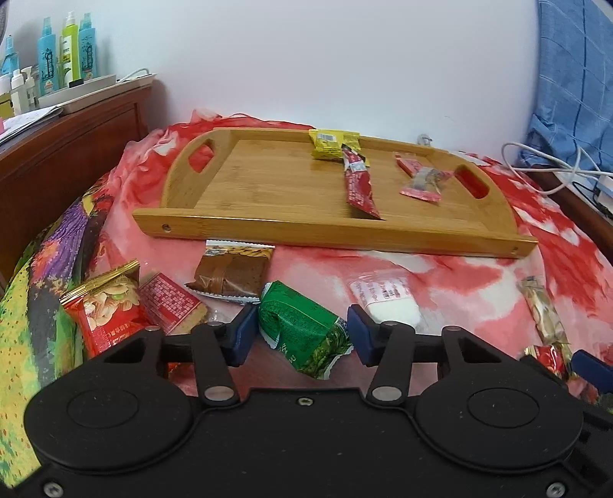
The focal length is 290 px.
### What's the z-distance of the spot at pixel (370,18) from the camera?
0.459 m.

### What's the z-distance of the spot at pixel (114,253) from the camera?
0.209 m.

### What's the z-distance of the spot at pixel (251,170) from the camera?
0.322 m.

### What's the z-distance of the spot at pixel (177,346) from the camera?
0.089 m.

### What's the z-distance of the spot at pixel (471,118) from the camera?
0.578 m.

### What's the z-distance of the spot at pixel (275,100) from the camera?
0.583 m.

